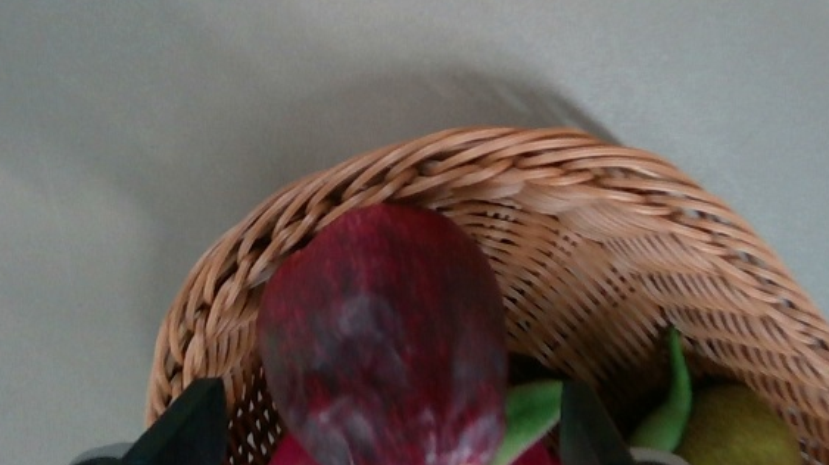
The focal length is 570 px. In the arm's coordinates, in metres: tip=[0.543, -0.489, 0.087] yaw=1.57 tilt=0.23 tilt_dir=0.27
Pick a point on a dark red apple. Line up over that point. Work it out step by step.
Dark red apple: at (380, 375)
Where the gripper would land: (392, 413)
Error right in the image ≈ -0.003 m
Error up in the image ≈ 0.025 m
Image right, in the arm's axes = (cos(yaw), sin(yaw)) = (cos(1.57), sin(1.57)) = (0.001, 1.000)
Image up, in the arm's axes = (-sin(yaw), cos(yaw)) = (-1.000, 0.001)
Move = error right × image right + error up × image up = -0.003 × (0.001, 1.000) + 0.025 × (-1.000, 0.001) = (-0.025, -0.003) m
New position = tip + move = (0.543, -0.489) + (-0.025, -0.003) = (0.518, -0.492) m
Distance to move = √((-0.025)² + (-0.003)²) = 0.025 m
Lined up to begin with (within 0.02 m)? 0.025 ≥ 0.02, so no
